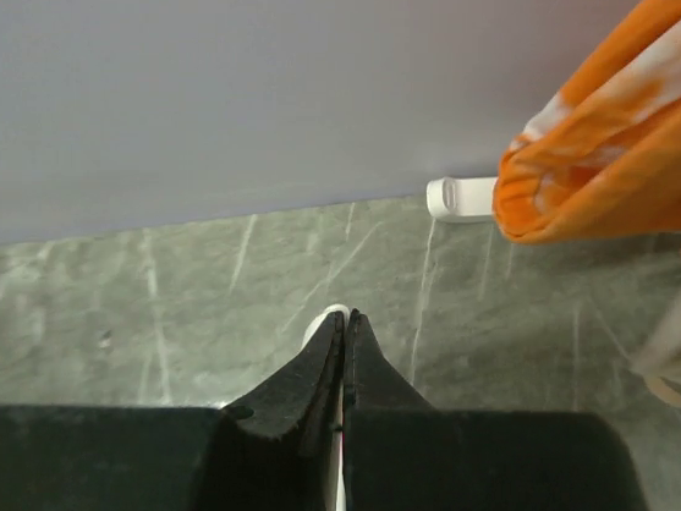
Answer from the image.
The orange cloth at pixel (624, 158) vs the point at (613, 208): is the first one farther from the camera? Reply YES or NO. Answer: NO
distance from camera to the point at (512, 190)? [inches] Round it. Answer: Depth: 10 in.
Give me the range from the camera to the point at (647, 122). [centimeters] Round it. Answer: 16 cm from the camera.
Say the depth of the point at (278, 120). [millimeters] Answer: Roughly 268 mm from the viewpoint.
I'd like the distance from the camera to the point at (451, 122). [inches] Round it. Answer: Maybe 11 in.
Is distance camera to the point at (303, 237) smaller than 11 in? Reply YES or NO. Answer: NO
